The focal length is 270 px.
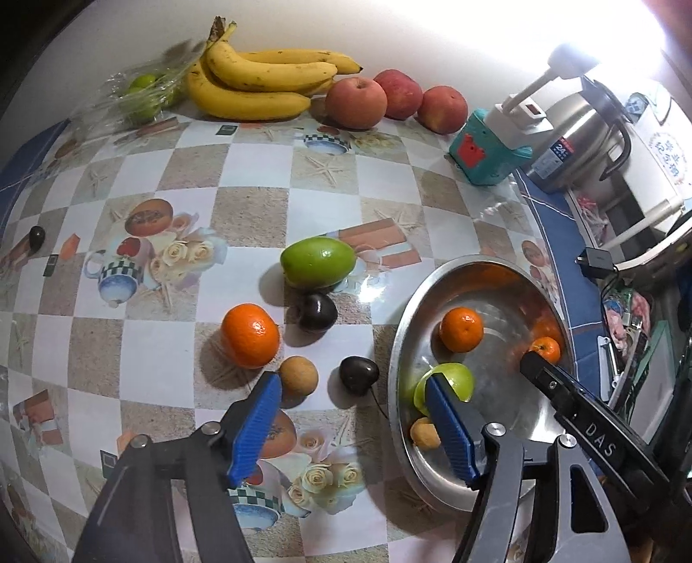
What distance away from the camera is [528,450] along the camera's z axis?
64 mm

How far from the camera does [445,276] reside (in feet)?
0.654

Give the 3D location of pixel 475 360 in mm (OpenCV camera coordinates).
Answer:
(114, 50, 221)

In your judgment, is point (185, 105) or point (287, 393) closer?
point (287, 393)

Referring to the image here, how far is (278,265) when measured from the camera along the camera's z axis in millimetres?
199

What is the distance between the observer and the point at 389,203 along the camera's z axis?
0.806ft

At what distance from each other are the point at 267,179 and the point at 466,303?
219 millimetres

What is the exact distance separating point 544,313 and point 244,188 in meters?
0.329

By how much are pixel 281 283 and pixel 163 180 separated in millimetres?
167

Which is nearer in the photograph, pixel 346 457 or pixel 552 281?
pixel 346 457

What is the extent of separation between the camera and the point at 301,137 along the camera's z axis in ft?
0.803

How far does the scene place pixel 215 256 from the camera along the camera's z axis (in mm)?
187

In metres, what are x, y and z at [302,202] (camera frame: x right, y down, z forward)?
(-0.043, -0.091, 0.220)

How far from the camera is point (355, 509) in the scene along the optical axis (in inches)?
6.14

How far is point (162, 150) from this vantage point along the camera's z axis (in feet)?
0.651

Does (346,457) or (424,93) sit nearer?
(346,457)

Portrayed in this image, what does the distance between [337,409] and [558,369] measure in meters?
0.160

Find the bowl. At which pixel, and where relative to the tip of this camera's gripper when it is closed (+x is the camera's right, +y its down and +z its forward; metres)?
[396,390], offset (0.029, 0.019, 0.029)
